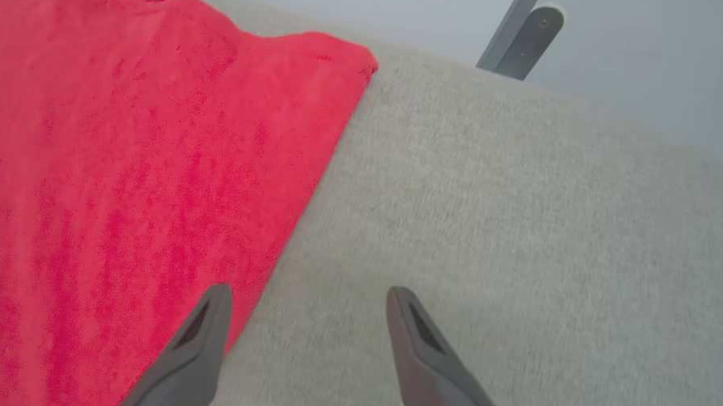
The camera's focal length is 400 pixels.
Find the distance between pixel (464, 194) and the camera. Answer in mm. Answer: 264 mm.
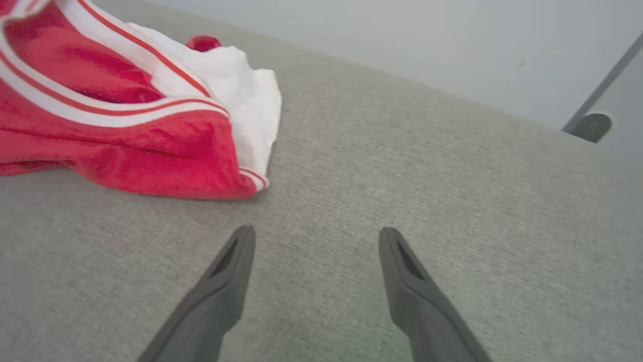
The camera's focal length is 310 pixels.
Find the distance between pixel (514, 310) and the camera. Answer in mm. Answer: 158 mm.
